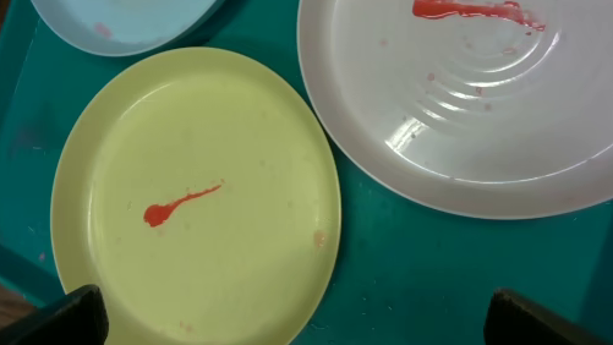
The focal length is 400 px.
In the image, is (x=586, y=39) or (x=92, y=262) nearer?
(x=586, y=39)

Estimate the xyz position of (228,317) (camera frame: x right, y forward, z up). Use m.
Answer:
(-0.045, 0.226, -0.082)

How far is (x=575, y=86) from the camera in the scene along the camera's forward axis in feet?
0.584

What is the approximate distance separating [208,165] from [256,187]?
0.111ft

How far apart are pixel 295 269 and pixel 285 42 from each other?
131mm

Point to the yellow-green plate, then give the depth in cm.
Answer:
(193, 208), 23.7 cm

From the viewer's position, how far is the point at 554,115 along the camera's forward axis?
0.591 feet

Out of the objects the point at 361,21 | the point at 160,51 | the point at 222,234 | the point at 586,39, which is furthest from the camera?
the point at 160,51

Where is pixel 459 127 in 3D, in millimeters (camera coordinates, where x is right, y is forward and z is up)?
(74, 193, 22)

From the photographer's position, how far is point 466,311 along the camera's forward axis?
194 millimetres

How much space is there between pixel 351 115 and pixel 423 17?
0.199 feet

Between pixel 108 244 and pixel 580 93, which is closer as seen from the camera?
pixel 580 93

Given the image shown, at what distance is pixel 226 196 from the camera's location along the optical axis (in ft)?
0.758

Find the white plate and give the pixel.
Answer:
(493,78)

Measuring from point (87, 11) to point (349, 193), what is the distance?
22.4 centimetres

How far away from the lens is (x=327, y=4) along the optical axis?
0.209 meters

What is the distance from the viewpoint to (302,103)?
8.09 inches

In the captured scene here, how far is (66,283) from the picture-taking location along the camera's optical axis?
23.7cm

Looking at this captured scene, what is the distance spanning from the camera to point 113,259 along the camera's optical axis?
0.818ft
